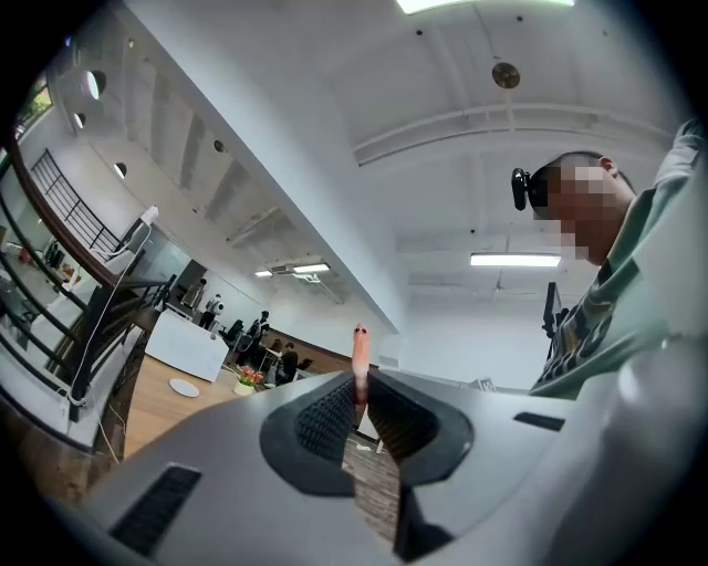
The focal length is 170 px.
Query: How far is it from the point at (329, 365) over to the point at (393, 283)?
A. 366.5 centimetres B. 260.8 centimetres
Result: B. 260.8 centimetres
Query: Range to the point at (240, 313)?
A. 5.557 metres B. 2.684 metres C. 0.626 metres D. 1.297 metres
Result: A. 5.557 metres
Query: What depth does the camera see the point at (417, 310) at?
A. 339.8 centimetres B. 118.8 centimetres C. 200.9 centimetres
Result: A. 339.8 centimetres
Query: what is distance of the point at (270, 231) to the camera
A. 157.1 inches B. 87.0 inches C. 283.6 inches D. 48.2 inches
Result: A. 157.1 inches
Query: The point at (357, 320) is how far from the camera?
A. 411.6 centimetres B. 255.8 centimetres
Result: A. 411.6 centimetres
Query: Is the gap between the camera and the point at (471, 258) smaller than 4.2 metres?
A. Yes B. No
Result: A. Yes
